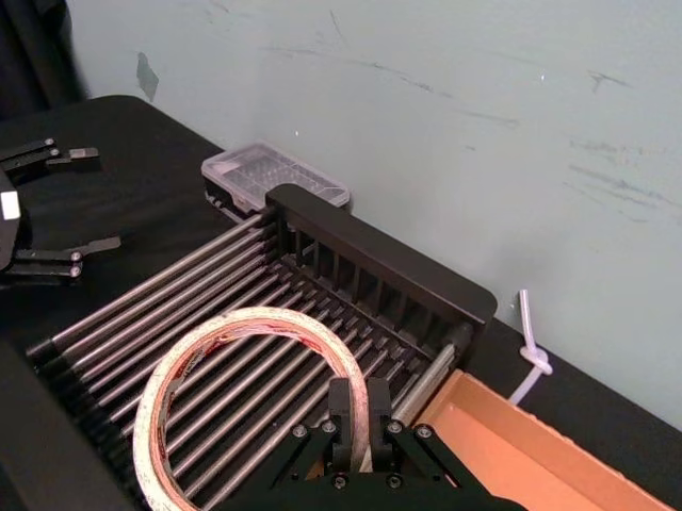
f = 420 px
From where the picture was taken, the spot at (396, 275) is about 12 inches away.
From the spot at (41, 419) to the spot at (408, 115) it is 13 inches.
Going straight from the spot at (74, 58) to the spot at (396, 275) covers 36 inches.
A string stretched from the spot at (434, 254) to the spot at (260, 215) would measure 7 inches.
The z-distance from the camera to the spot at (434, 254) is 17 inches.
